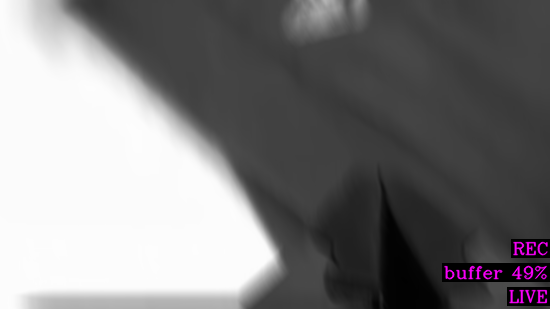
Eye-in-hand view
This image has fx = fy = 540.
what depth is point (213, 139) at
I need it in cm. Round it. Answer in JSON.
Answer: {"result_cm": 25}
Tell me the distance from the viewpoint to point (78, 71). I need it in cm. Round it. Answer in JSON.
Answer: {"result_cm": 28}
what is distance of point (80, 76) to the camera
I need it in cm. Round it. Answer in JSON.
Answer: {"result_cm": 28}
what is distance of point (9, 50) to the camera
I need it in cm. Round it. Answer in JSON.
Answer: {"result_cm": 29}
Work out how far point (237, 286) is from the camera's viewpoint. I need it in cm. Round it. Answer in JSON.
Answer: {"result_cm": 21}
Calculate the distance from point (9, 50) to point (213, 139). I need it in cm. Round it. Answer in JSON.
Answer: {"result_cm": 13}
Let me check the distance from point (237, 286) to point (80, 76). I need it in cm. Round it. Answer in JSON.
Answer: {"result_cm": 14}
